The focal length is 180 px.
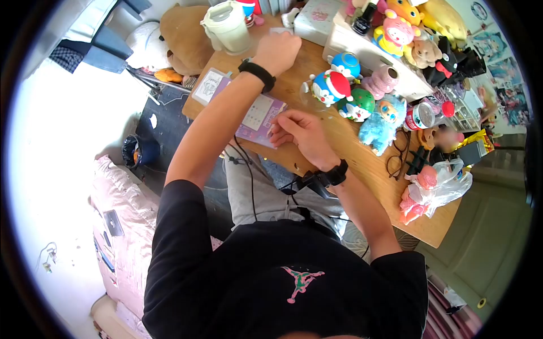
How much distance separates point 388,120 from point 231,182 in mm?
540

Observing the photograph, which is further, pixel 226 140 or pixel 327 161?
pixel 327 161

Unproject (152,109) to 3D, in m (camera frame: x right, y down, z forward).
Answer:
(-1.031, -0.450, 1.171)

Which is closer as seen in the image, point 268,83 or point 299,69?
point 268,83

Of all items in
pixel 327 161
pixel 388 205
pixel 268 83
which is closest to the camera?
pixel 268 83

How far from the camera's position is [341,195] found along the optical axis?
35.8 cm

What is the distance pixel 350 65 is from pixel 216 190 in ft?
3.923

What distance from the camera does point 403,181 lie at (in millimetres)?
376

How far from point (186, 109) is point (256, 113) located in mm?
222

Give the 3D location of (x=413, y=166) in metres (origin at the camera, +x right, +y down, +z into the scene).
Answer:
(0.382, 0.009, 0.365)

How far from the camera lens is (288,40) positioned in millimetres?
290

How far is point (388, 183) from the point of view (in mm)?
389

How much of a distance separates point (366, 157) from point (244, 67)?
345 millimetres

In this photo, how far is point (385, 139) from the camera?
1.149 feet

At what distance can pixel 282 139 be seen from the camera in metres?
0.369

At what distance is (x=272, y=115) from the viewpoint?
373 mm

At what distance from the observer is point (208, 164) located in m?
0.282

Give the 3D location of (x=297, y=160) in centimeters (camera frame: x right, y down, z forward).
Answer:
(5.7, -0.6, 41.3)

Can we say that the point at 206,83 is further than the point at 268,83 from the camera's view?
Yes

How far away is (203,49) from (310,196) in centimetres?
66.7

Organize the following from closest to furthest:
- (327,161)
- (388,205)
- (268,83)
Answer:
(268,83) → (327,161) → (388,205)

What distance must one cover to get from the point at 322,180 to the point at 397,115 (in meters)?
0.236

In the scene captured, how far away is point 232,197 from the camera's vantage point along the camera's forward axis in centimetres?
61.2
